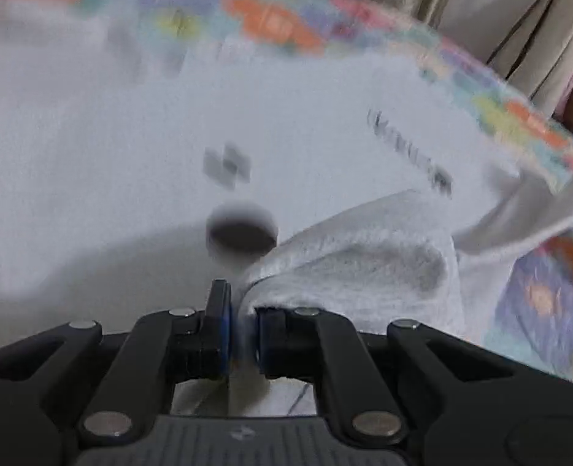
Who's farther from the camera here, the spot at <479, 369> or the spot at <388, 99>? The spot at <388, 99>.
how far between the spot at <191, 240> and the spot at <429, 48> About 79.5 cm.
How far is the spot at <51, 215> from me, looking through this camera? About 24.3 cm.
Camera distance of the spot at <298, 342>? About 10.5 cm.
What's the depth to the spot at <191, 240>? About 27.3 cm.
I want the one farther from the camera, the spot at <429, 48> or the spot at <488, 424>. The spot at <429, 48>.
